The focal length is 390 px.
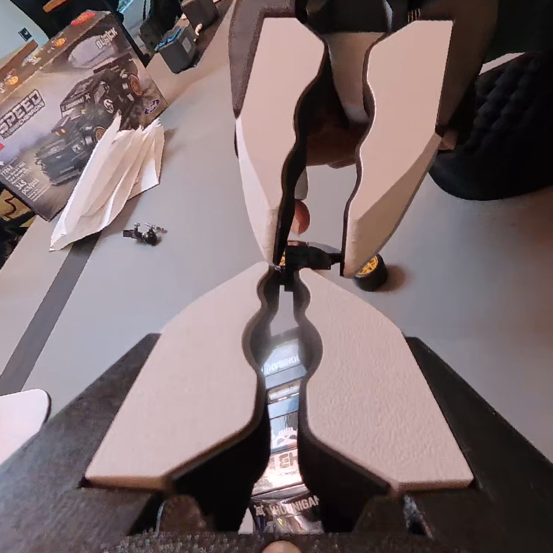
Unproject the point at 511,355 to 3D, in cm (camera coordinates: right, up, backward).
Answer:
(12.2, -4.2, -19.5)

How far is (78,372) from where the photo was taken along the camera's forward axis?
13.60 inches

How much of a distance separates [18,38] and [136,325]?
6.490m

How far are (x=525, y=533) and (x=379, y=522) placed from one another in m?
0.021

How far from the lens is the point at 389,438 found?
2.68 inches

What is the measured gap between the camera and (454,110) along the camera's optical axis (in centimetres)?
13.1

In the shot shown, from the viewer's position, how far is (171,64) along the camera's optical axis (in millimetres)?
778

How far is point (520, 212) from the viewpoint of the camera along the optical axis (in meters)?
0.244

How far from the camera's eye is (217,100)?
578mm

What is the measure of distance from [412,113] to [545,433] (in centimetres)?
15.1

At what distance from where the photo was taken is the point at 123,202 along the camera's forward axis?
481mm

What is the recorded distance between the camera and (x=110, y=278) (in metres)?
0.415

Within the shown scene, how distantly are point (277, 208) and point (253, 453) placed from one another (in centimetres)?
8.9

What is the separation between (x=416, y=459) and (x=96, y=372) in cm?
32.8

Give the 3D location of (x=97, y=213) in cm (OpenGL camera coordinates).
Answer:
(-22.0, 7.5, -49.0)

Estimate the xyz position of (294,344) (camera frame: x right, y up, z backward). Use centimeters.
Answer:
(1.2, -4.7, -26.0)

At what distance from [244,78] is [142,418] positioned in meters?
0.129

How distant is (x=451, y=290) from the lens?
9.15 inches
